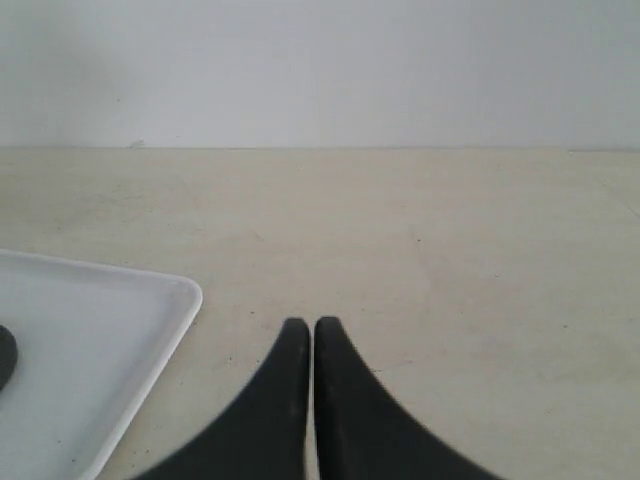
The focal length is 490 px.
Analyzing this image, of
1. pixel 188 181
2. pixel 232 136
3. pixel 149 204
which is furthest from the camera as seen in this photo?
pixel 232 136

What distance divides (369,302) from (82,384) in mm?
221

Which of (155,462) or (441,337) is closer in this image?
(155,462)

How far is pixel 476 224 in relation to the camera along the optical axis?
0.522m

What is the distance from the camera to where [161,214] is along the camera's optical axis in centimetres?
53.0

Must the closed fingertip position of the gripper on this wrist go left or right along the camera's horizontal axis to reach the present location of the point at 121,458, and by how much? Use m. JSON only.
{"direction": "left", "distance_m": 0.115}

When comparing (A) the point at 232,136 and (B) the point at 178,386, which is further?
(A) the point at 232,136

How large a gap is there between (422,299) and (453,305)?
2.5 cm

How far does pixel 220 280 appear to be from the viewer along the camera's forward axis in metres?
0.436

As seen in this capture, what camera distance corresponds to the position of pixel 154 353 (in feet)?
1.183

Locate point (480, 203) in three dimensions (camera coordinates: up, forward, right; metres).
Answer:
(0.018, 0.560, 0.184)

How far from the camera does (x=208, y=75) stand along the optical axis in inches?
24.77

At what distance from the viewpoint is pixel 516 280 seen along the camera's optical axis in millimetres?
442

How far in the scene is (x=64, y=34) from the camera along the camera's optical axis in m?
0.600

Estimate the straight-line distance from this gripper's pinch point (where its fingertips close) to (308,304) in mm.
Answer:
293

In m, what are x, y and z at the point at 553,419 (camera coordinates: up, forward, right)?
(-0.129, 0.319, 0.151)

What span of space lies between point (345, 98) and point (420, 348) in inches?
14.89

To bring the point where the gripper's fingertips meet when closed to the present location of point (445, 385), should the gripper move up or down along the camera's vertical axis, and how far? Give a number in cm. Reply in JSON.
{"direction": "down", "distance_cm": 8.3}

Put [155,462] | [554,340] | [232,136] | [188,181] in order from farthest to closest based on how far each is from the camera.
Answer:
1. [232,136]
2. [188,181]
3. [554,340]
4. [155,462]

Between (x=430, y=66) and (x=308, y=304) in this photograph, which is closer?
(x=308, y=304)

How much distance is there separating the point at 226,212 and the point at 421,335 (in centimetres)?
25.6

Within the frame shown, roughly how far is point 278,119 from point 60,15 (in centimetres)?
28.3

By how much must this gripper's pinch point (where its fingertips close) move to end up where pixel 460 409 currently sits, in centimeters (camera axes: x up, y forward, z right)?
(-9.3, 20.5, 9.4)

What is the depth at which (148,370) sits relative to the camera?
0.345 meters

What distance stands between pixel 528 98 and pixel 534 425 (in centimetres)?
46.1

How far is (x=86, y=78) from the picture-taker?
24.79 inches

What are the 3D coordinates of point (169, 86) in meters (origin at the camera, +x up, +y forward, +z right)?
(0.170, 0.636, -0.191)
